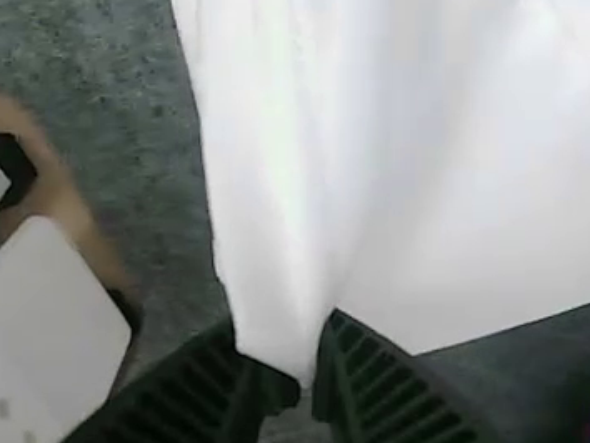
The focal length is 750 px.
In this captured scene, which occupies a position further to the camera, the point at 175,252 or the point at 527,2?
the point at 175,252

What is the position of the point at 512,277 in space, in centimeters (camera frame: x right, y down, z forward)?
(6.0, 1.5, 20.3)

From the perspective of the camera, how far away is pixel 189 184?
209mm

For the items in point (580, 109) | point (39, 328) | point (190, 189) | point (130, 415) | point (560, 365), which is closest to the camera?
point (130, 415)

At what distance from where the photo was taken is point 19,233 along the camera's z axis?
17.4cm

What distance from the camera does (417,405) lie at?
103mm

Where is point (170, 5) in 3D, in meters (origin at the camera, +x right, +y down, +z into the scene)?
(-0.031, -0.054, 0.189)

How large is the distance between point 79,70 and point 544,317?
0.149 metres

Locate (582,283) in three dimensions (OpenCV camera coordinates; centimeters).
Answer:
(8.2, 1.8, 21.0)

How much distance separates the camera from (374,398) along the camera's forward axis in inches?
4.16

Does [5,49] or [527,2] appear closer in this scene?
[527,2]

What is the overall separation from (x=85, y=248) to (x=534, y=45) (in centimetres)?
13.4

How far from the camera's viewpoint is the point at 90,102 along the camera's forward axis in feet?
0.658

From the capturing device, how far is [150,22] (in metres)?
0.191

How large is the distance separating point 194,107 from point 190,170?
0.018 metres

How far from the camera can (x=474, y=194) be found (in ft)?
0.613

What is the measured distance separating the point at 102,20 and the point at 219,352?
10.9 centimetres

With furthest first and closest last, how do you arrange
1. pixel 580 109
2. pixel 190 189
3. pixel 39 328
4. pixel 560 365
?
pixel 560 365 → pixel 190 189 → pixel 580 109 → pixel 39 328

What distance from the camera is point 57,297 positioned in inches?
6.86

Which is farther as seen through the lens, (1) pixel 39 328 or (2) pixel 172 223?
(2) pixel 172 223

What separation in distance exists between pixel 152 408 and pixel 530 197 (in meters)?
0.123

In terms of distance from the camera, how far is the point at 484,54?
17.4 centimetres

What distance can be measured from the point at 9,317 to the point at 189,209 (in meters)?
0.067
